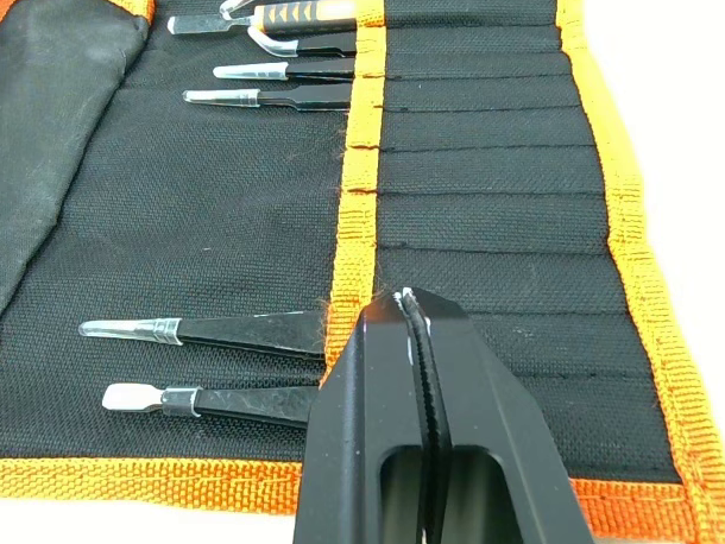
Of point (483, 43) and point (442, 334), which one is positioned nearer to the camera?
point (442, 334)

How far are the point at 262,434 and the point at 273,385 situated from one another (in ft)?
0.035

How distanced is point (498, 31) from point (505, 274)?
0.102m

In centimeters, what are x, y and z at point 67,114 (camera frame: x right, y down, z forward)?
(-9.9, -5.3, 15.2)

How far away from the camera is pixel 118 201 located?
13.9 centimetres

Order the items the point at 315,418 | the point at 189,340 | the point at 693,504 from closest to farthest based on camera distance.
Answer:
the point at 315,418, the point at 693,504, the point at 189,340

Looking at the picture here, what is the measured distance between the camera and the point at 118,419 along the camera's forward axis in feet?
0.333

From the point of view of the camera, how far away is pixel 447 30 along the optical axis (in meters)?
0.165

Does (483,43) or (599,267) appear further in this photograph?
(483,43)

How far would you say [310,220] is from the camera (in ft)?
0.420

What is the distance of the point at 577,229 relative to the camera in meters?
0.118

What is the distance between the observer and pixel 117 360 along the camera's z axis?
0.109 metres

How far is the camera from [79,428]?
0.102 m

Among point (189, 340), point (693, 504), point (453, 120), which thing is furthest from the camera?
point (453, 120)

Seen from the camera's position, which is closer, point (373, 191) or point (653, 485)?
point (653, 485)

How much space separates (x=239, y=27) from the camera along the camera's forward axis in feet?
0.557

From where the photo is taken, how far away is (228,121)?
154 millimetres

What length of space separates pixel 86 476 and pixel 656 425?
0.386 ft

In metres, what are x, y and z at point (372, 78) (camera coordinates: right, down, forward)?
(0.003, -0.061, 0.147)

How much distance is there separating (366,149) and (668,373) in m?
0.092

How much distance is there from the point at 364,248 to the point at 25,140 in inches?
4.59

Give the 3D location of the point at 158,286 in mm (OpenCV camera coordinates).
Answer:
(-53, 4, 119)

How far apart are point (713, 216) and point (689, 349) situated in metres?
0.041
